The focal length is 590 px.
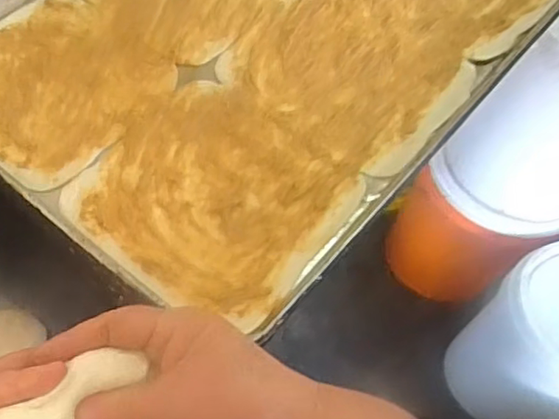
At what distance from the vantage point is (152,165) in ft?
1.549

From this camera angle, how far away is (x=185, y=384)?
0.844 feet

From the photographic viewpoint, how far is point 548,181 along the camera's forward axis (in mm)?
1175

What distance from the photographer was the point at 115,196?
17.49 inches

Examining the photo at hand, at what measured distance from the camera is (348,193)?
0.488 meters

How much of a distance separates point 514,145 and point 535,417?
0.512 meters

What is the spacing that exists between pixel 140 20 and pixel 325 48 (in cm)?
17.6

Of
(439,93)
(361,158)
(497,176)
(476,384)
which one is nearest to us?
(361,158)

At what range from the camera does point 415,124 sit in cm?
54.4

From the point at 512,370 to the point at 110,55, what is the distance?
41.88 inches

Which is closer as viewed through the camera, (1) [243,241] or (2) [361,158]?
(1) [243,241]

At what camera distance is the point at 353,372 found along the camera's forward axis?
1.440 metres

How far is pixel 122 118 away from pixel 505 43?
360mm

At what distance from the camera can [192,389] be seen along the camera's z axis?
10.05 inches

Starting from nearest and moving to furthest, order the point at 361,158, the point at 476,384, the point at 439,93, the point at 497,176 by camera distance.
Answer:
the point at 361,158
the point at 439,93
the point at 497,176
the point at 476,384

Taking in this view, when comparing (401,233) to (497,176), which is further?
(401,233)

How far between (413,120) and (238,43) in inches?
6.68

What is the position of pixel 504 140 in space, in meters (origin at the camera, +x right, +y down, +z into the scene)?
(0.379, -0.116, 1.186)

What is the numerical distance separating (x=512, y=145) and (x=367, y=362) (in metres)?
0.569

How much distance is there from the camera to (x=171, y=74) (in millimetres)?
536

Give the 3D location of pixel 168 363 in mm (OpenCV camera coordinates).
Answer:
(-54, 74, 275)

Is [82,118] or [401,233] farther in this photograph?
[401,233]

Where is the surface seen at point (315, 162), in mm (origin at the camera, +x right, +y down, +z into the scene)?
(24, -37, 502)
